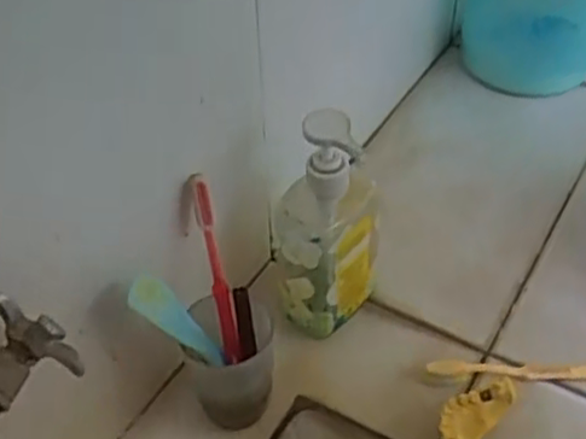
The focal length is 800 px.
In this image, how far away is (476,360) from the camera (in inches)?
24.83

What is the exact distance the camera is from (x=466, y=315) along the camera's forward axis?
65.9cm

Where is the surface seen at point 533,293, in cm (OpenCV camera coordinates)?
(20.7, 6.4, 68.0)

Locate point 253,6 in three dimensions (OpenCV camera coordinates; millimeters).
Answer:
(-24, -131, 492)

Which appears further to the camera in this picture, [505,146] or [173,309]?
[505,146]

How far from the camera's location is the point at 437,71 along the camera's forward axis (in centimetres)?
91.4

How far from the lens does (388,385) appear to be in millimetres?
626

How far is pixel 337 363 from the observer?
63.6 cm

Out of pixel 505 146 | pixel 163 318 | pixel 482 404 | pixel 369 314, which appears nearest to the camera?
pixel 163 318

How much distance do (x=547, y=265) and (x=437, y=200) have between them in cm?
11.7

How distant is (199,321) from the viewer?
0.576m

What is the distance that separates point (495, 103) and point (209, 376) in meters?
0.509

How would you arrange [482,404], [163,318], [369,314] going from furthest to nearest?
1. [369,314]
2. [482,404]
3. [163,318]

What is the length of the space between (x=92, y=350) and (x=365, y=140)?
1.319ft

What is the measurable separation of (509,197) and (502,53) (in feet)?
0.662

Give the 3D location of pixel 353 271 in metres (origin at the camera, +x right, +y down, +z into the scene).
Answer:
(0.048, 0.041, 0.628)

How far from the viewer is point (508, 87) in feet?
2.931

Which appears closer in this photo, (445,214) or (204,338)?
(204,338)

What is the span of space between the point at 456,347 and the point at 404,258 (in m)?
0.086

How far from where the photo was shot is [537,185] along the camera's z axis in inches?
30.44

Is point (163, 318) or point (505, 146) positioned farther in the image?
point (505, 146)

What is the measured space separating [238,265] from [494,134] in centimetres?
32.9

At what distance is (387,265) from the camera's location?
0.669 metres
